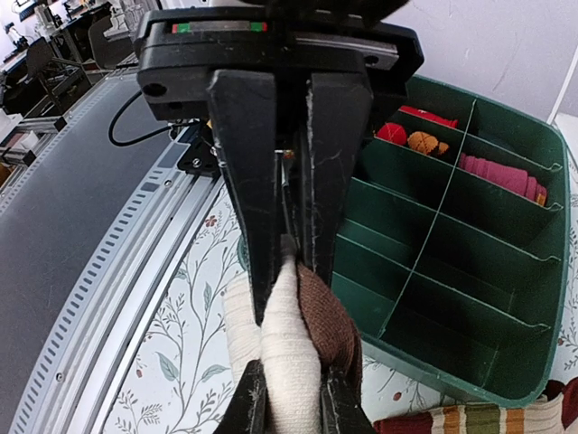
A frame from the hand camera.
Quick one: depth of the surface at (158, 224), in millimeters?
About 349 millimeters
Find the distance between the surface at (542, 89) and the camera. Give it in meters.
About 0.394 meters
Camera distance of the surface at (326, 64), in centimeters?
About 8.6 centimeters
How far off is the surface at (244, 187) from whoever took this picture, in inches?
About 3.4 inches
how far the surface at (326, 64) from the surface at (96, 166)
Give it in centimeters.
About 49.3 centimeters
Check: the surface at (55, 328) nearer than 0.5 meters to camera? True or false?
True
